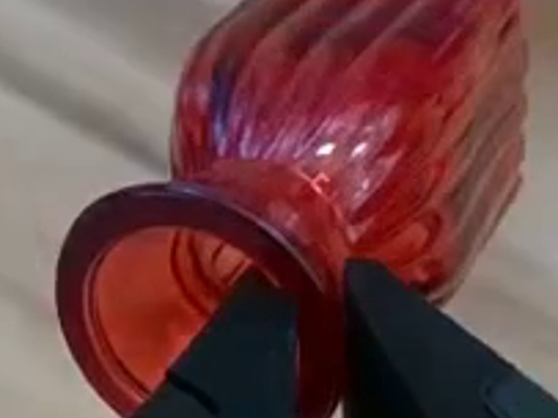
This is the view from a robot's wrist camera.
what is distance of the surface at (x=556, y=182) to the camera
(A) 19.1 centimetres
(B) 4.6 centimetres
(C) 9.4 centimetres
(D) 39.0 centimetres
(D)
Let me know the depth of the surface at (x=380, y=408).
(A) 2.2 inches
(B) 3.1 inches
(B)
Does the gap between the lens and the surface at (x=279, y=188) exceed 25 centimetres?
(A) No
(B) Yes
(A)
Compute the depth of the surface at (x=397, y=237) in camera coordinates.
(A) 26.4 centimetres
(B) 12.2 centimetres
(B)
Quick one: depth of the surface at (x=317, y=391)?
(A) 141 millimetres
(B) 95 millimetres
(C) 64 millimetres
(B)
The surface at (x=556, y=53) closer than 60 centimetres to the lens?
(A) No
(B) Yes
(B)
